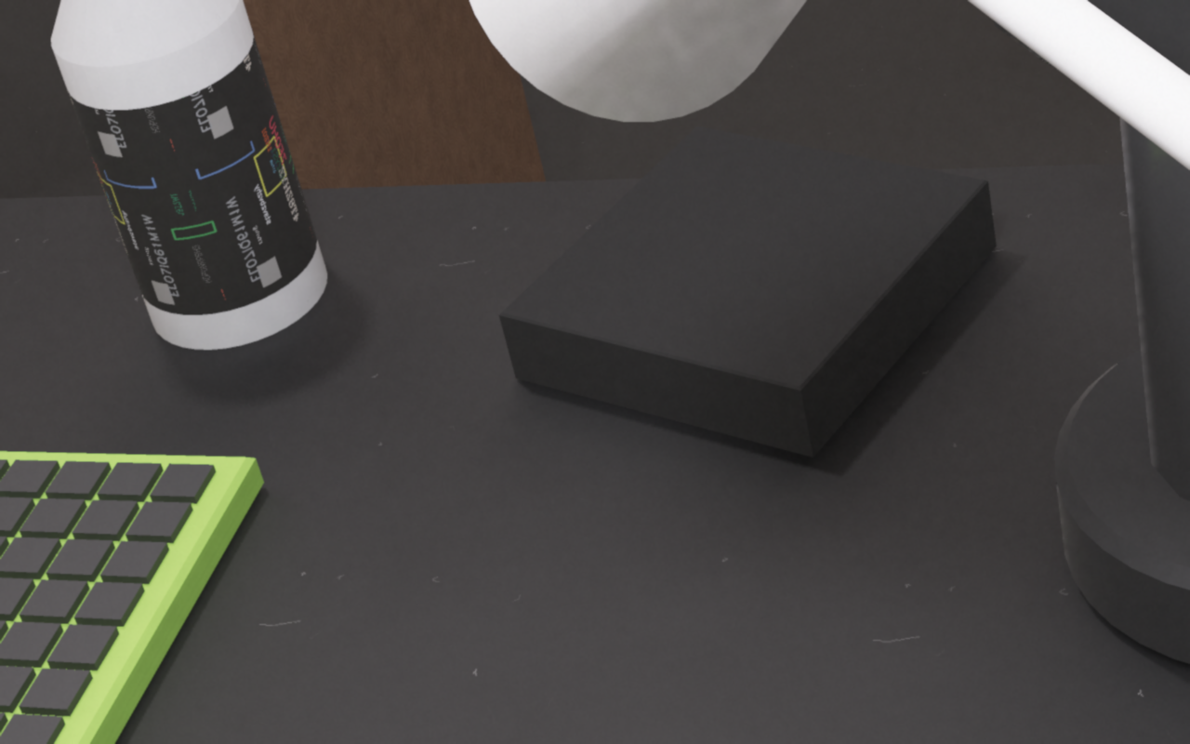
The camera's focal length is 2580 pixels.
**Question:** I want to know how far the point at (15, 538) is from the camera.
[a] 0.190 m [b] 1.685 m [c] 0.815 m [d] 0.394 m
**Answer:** c

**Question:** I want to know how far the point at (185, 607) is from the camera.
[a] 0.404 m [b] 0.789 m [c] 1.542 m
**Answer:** b

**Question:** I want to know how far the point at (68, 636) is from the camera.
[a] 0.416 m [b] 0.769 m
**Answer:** b

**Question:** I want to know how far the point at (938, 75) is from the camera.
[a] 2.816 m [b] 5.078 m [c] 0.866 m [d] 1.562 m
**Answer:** a

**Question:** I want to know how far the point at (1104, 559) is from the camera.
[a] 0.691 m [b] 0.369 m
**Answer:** a

